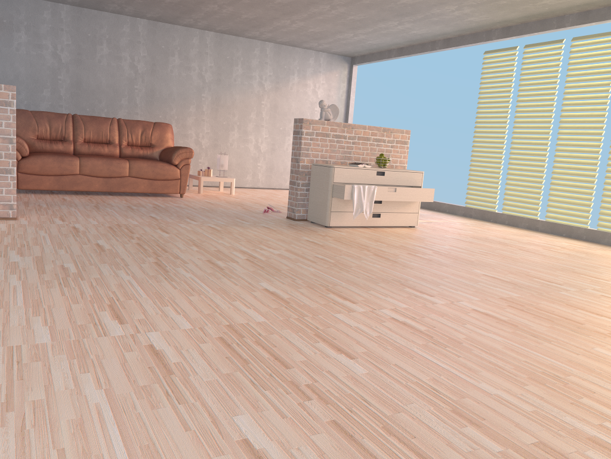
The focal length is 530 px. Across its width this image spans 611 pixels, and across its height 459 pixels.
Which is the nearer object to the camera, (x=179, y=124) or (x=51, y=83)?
(x=51, y=83)

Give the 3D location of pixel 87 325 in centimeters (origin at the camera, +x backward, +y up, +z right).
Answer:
(-208, -38, -86)

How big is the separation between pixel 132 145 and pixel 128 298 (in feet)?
16.9

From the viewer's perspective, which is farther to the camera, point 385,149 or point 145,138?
point 145,138

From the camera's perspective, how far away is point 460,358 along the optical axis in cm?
204

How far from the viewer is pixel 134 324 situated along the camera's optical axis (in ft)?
6.97

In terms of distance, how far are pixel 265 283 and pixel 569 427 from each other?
1.71m

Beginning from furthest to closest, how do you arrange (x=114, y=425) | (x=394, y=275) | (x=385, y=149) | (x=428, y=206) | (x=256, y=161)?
(x=256, y=161)
(x=428, y=206)
(x=385, y=149)
(x=394, y=275)
(x=114, y=425)

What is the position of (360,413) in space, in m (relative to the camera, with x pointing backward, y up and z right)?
(-1.55, -0.54, 0.16)

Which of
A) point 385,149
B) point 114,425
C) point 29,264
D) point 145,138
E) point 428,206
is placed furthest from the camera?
point 428,206

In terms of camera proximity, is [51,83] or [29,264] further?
[51,83]

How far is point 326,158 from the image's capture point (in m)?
5.59

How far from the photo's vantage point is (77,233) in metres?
3.91

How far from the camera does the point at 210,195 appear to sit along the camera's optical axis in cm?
752

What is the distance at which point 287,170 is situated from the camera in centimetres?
948

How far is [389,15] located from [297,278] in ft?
15.5

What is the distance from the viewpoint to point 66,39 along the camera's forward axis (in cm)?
745

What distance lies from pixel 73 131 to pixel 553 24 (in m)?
5.98

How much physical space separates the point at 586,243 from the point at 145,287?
4780 mm

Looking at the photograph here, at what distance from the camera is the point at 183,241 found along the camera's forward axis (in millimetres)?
3935

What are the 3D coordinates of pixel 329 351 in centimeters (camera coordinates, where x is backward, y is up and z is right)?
(-201, -46, 9)

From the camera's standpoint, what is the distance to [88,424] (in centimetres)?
137

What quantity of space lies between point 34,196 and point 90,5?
122 inches
